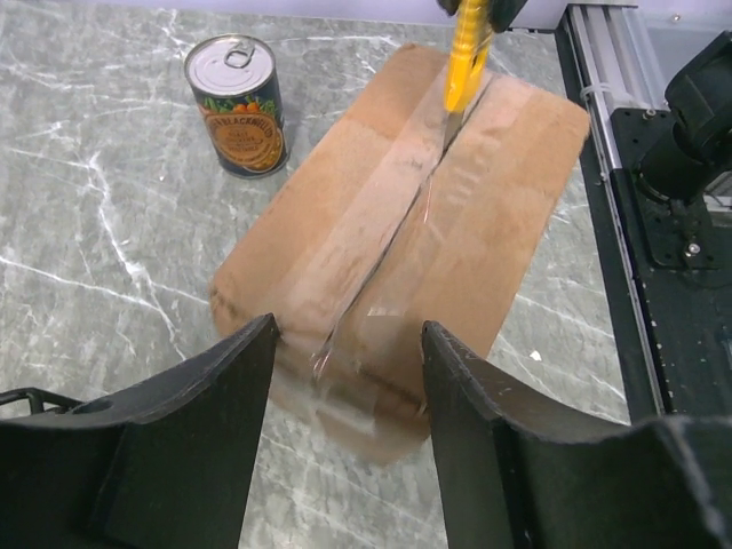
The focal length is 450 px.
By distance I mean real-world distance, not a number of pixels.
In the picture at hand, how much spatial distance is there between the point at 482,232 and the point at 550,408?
0.102m

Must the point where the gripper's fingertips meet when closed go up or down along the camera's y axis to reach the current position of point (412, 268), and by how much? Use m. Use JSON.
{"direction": "up", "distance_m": 0.021}

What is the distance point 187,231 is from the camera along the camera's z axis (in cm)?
42.2

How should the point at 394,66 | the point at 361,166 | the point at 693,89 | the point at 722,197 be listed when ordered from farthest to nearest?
the point at 722,197 > the point at 693,89 > the point at 394,66 > the point at 361,166

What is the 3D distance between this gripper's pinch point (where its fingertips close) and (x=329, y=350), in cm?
0.9

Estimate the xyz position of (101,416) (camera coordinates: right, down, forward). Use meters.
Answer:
(-0.041, 0.022, 0.068)

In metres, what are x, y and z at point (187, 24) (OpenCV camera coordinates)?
(-0.221, -0.314, 0.551)

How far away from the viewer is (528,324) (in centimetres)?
39.3

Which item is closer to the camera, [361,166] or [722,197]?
[361,166]

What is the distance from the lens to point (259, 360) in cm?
13.0

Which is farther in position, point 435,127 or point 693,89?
point 693,89

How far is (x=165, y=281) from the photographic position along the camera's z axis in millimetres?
399

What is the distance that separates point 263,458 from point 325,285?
9.12 inches

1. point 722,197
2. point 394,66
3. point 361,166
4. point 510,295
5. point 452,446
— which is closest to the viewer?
point 452,446

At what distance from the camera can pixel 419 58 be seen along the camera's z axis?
0.214m

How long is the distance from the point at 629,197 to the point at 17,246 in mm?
595

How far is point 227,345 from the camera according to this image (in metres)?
0.115

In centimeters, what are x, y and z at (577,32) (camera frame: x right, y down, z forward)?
(27.3, -31.5, 56.9)

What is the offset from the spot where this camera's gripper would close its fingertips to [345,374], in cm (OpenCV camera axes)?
(0.0, 1.5, 0.1)

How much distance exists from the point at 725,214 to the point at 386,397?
48.2cm

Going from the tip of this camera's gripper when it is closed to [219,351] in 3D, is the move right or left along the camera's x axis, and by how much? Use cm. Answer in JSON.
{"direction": "left", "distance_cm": 3.0}

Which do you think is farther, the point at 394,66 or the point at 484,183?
the point at 394,66

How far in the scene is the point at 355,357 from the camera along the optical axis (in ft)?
0.494

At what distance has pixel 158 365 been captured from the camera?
36.7 cm

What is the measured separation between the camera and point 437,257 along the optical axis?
166 millimetres

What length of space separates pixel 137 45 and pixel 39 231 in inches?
10.40

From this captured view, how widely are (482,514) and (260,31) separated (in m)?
0.605
